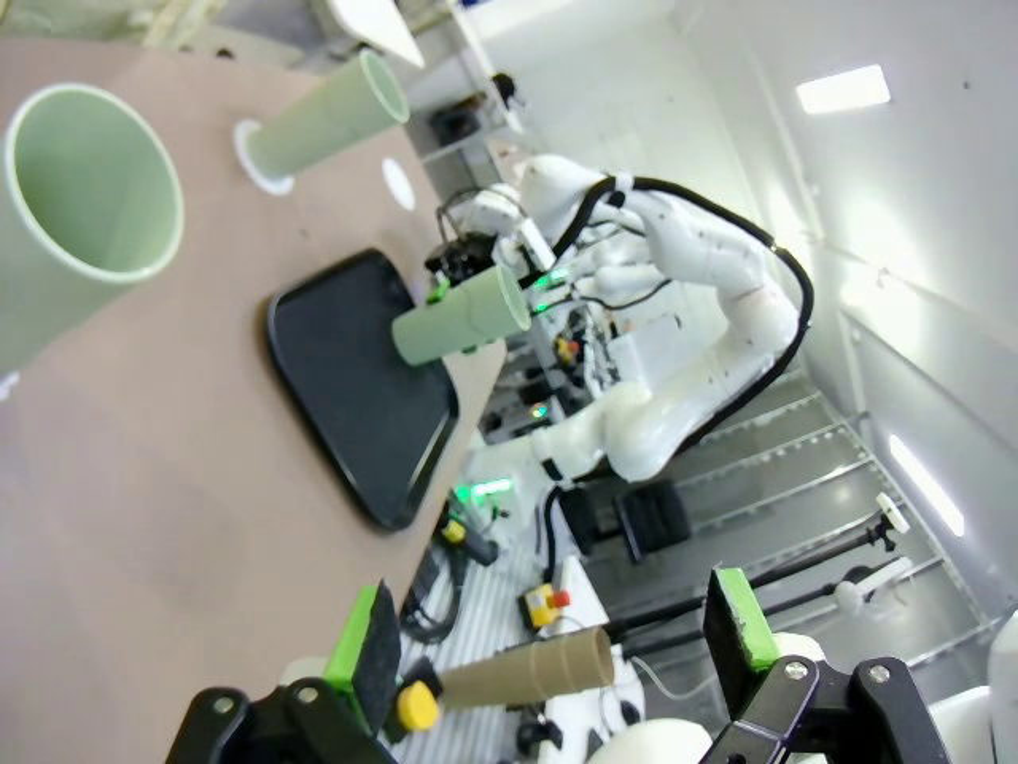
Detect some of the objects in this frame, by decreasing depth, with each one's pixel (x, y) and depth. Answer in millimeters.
1. black chair: [651, 518], 3580 mm
2. brown cardboard tube: [582, 659], 717 mm
3. black tray: [385, 424], 632 mm

